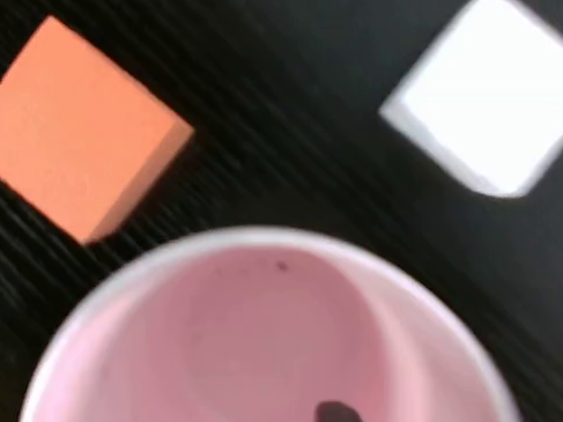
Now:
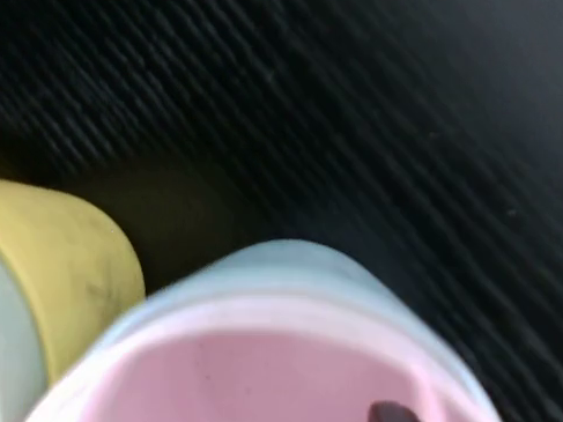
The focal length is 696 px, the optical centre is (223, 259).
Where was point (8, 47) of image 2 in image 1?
out of view
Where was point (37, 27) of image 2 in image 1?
out of view
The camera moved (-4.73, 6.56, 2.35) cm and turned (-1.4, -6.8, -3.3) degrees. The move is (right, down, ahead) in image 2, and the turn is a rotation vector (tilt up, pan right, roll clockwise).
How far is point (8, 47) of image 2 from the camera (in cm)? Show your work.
Same point in image 1: out of view, so can't triangulate
Depth by eye: about 20.8 cm
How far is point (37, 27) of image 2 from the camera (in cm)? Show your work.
Same point in image 1: out of view, so can't triangulate
Depth by eye: about 20.5 cm
